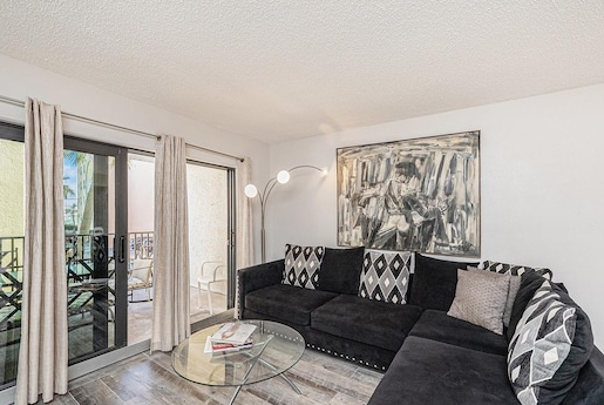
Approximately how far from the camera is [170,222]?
2.87 m

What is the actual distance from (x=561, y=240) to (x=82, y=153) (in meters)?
4.28

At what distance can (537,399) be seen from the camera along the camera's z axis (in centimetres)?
115

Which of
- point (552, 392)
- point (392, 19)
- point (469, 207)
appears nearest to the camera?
point (552, 392)

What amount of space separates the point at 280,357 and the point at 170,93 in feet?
8.06

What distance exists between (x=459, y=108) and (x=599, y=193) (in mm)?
1379

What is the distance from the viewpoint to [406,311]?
2472 mm

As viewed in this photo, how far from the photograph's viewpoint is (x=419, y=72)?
220cm

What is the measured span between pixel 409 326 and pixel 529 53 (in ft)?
7.12

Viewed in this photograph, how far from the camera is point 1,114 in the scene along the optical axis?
2014 mm

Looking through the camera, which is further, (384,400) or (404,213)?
(404,213)

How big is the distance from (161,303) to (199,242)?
5.77ft

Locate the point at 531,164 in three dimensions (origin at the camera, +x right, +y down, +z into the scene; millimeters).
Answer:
(2123, -339, 2538)

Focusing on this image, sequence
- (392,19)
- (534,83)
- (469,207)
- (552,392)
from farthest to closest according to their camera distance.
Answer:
(469,207), (534,83), (392,19), (552,392)

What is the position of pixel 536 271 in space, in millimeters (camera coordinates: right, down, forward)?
(1867, 556, 2147)

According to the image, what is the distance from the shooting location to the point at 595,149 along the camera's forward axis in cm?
229

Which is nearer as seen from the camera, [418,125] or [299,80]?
[299,80]

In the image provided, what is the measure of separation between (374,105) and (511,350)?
7.53 feet

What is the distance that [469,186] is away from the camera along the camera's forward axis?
9.13 feet

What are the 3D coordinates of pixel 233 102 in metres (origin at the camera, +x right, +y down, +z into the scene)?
(-0.67, -0.98, 2.82)

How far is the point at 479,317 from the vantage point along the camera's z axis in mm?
2101

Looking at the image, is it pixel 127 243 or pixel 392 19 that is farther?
pixel 127 243

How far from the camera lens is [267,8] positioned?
1.55 meters
